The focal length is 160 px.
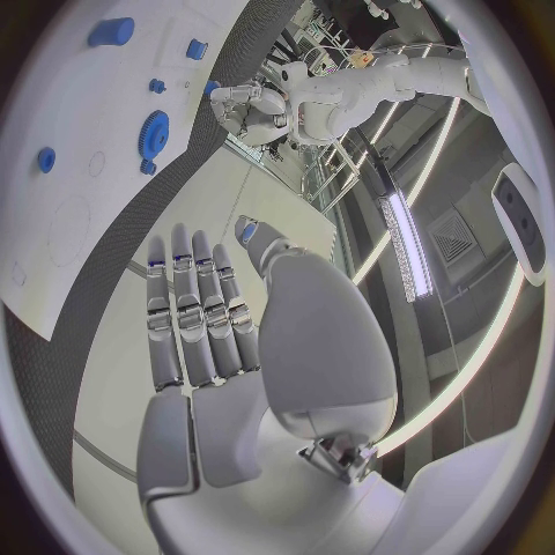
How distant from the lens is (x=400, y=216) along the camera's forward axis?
510mm

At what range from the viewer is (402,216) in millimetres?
502

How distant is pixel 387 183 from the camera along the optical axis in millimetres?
543
